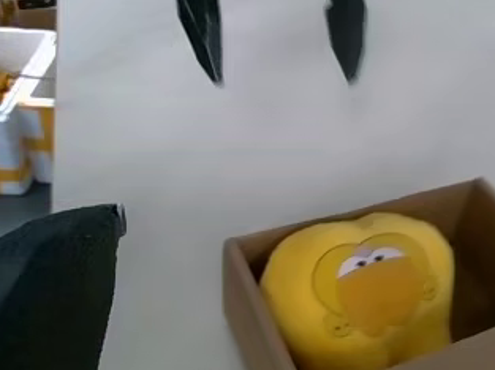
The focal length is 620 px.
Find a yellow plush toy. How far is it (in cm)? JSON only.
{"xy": [359, 291], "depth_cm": 26.8}
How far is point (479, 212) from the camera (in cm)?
33.6
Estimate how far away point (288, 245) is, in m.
0.290
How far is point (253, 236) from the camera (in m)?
0.299
